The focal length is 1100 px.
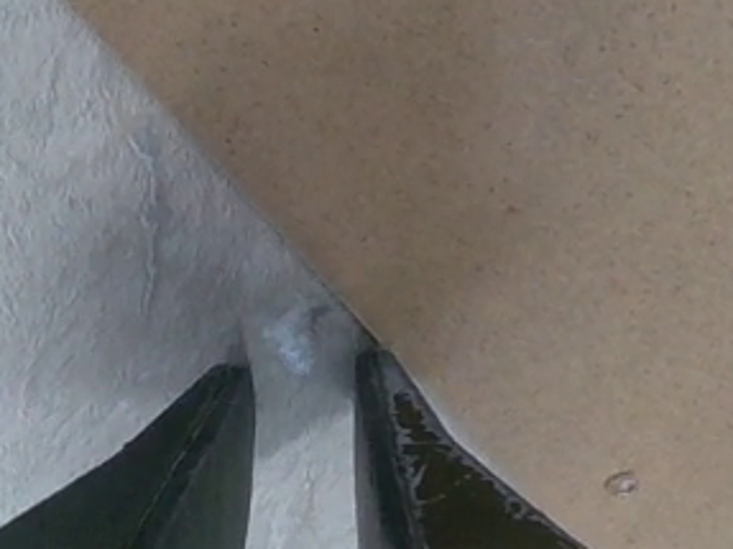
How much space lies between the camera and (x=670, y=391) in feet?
0.516

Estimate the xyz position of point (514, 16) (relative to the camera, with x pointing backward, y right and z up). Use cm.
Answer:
(-12.2, 1.7, 2.9)

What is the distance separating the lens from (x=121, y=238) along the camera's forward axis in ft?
0.447

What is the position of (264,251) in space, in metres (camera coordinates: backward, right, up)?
(-0.139, -0.013, 0.003)

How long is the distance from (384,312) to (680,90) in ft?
0.154

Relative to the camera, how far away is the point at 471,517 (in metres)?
0.092

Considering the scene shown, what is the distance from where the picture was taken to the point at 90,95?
4.91 inches

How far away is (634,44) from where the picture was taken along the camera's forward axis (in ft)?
0.412

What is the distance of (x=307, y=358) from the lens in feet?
0.489

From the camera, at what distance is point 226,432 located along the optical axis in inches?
4.76

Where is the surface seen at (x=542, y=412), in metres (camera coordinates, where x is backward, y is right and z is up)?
(-0.157, 0.025, -0.019)

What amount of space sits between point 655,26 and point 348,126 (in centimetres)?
3.7

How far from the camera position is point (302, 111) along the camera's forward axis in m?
0.127

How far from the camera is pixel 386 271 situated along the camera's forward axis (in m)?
0.142

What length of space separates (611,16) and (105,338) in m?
0.076

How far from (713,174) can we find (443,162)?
1.36 inches
